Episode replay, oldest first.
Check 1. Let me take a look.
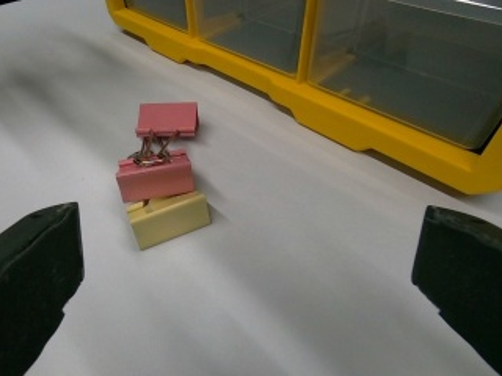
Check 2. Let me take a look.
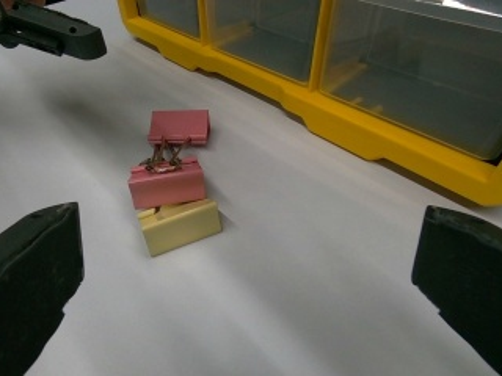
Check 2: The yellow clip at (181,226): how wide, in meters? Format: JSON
{"value_m": 0.022}
